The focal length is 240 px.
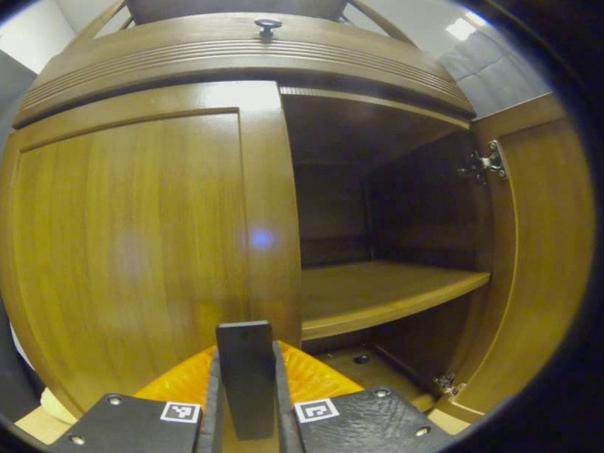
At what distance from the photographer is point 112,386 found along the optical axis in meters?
0.11

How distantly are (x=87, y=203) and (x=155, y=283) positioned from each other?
3.21 inches

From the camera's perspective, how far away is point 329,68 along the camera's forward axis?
162 mm

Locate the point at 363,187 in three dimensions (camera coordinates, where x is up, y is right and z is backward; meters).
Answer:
(0.110, 0.159, -0.586)

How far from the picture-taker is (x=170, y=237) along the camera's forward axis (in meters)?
0.13

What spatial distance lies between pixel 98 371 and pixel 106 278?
0.11m

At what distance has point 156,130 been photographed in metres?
0.13

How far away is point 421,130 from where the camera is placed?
26.9 cm

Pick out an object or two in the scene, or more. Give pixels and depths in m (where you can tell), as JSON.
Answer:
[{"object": "wooden shoe cabinet", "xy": [243, 53], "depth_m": 0.142}, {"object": "shelf", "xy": [383, 294], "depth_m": 0.307}, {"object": "knob", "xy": [269, 27]}]

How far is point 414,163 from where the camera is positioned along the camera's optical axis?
41.0 centimetres

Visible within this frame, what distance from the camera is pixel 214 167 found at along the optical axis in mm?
140

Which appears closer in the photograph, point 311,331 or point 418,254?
point 311,331

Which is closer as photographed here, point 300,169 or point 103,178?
point 103,178

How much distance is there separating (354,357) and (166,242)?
619 mm

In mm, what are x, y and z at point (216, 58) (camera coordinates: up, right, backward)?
(154, -56, -136)

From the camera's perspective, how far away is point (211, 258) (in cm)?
14.1

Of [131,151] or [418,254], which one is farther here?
[418,254]

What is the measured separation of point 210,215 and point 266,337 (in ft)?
0.29
